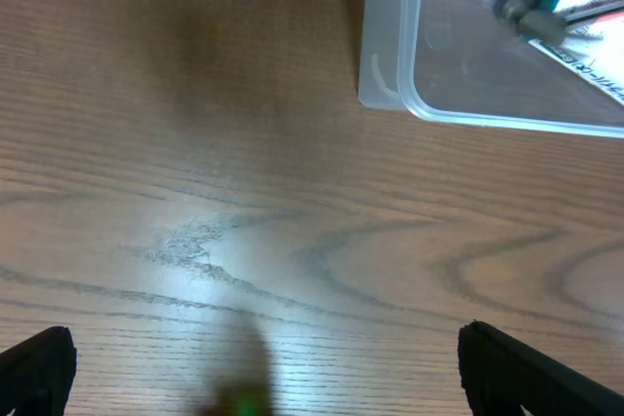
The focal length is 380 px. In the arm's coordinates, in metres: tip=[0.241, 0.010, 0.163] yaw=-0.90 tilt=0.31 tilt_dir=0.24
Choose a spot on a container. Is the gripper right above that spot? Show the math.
Container: pixel (452, 69)
Going straight down, the gripper lands at: (245, 212)
Offset right in the picture ≈ 0.146 m
Offset up in the picture ≈ 0.100 m
Picture right, in the arm's axes = (cos(yaw), sin(yaw)) = (cos(-0.90), sin(-0.90)) = (0.622, -0.783)
Picture up, in the arm's axes = (-sin(yaw), cos(yaw)) = (0.783, 0.622)
Move = offset right * picture right + offset up * picture up = 0.146 * (0.622, -0.783) + 0.100 * (0.783, 0.622) = (0.169, -0.052) m
Target = tip + move = (0.241, 0.010) + (0.169, -0.052) = (0.410, -0.042) m
Distance to move = sqrt(0.169^2 + (-0.052)^2) = 0.177 m
Lined up (within 0.02 m)? 0.177 >= 0.02, so no
